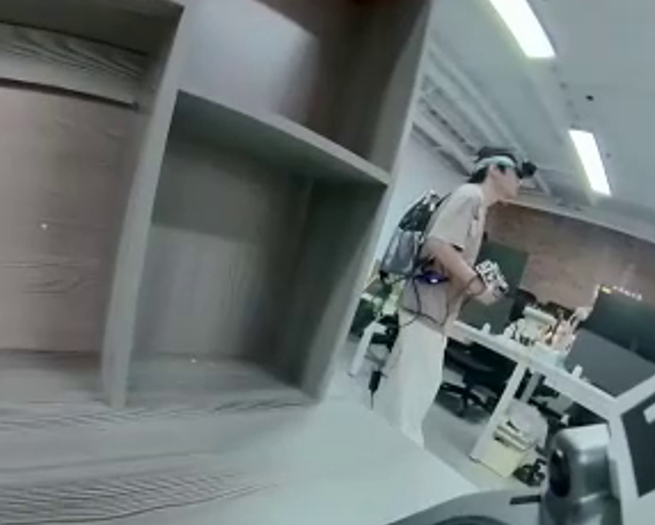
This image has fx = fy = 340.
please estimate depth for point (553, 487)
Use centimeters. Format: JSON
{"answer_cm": 10.3}
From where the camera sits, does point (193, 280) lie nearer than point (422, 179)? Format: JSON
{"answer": true}
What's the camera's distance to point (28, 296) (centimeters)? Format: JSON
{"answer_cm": 28.3}
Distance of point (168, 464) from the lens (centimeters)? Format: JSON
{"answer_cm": 19.9}
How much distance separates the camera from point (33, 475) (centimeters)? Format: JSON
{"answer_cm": 13.5}
